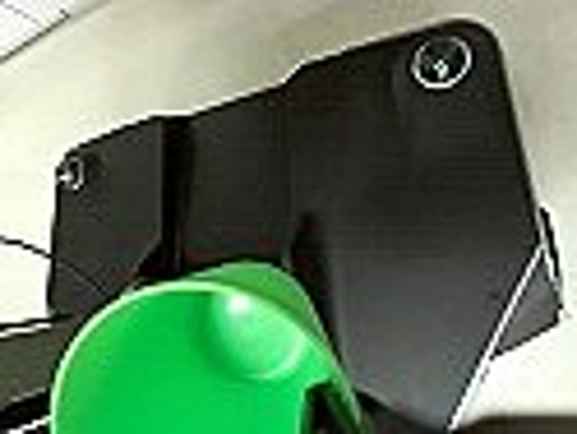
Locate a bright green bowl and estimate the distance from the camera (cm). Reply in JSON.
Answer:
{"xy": [196, 357], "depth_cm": 18.3}

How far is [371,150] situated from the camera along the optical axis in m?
0.44

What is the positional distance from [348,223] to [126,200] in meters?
0.33

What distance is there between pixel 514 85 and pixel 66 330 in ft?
2.25

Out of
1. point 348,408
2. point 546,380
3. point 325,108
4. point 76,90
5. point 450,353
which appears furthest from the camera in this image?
point 76,90

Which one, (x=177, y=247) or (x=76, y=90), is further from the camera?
(x=76, y=90)

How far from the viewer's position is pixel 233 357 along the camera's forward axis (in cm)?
18.9

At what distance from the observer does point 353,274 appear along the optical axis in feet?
1.38

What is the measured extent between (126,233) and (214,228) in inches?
5.10

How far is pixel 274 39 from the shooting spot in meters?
0.84

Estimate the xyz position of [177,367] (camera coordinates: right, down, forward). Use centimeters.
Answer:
(-4.7, 6.3, 17.4)

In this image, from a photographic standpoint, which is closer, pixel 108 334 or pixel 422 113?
pixel 108 334

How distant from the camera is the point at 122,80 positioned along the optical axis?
999 millimetres

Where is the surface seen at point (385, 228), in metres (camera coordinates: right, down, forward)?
(0.096, 0.012, 0.419)

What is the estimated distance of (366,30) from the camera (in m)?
0.76

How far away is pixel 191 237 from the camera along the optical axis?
562 mm

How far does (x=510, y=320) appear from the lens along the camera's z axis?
36.7cm

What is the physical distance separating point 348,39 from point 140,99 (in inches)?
19.58
